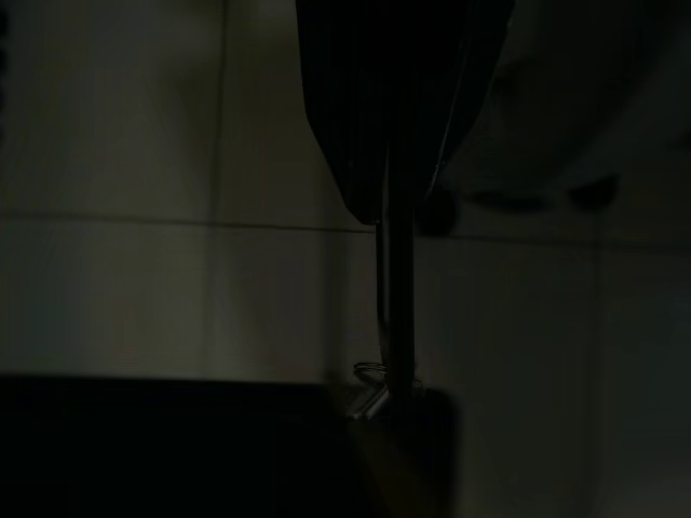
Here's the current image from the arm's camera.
Input: How far is the surface at (187, 330) to the surface at (216, 214)? Reply in plain English.
Output: It's about 18.6 centimeters.
Input: How far is the surface at (209, 191) to the surface at (218, 199)? Reply in plain English.
Output: It's about 1.9 centimeters.
Input: How far is the surface at (225, 179) to the surface at (204, 285)? Reply in plain English.
Output: It's about 16.4 centimeters.
Input: is the surface at (216, 214) further away than 30 centimeters from cam
True or false?
Output: true
Input: distance from camera to the surface at (289, 226)? Reply in plain English.
Output: 64.1 centimeters, roughly.
Input: What's the depth to the surface at (218, 199)? Reply in plain English.
Output: The surface at (218, 199) sits about 64.9 centimeters away.
